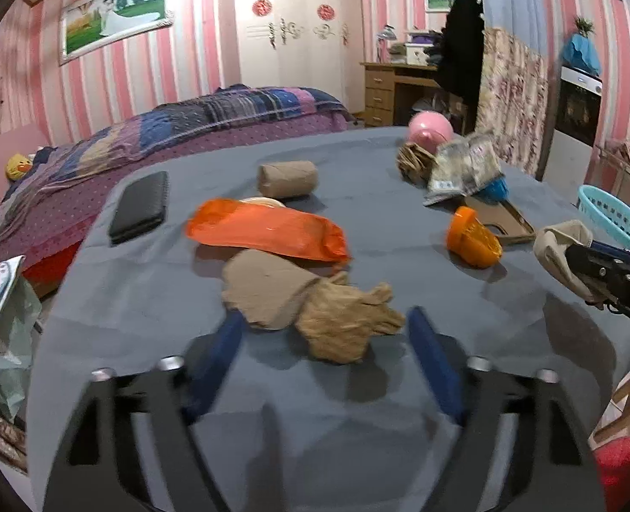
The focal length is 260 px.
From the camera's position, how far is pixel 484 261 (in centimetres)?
18.2

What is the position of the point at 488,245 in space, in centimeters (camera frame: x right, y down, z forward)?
(14.1, -0.7, 18.2)

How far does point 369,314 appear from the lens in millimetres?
129

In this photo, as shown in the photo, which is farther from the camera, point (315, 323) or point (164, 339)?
point (164, 339)

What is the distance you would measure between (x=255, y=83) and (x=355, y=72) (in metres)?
1.281

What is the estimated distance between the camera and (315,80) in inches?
94.37

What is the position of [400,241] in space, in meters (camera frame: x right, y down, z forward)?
(0.074, -0.013, 0.222)

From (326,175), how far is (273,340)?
0.236 m

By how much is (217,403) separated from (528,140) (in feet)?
6.095

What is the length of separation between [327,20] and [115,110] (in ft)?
8.169

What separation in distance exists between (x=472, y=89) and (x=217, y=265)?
1.874 meters

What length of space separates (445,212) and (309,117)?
3.636 feet

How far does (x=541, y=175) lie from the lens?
138.5 centimetres

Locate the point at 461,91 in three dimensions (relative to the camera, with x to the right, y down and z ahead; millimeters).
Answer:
(996, -1112, 1327)

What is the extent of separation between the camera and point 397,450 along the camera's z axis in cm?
9.9

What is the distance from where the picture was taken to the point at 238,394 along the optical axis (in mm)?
129

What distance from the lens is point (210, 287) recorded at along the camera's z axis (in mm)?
192

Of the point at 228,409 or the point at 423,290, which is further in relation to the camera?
the point at 423,290

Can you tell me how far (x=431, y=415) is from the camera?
11.0cm

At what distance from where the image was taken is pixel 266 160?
0.356 meters

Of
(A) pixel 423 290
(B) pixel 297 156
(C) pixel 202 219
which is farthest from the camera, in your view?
(B) pixel 297 156

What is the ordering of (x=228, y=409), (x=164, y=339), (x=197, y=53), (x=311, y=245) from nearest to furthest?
1. (x=228, y=409)
2. (x=164, y=339)
3. (x=311, y=245)
4. (x=197, y=53)

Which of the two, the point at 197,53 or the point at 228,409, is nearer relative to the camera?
the point at 228,409
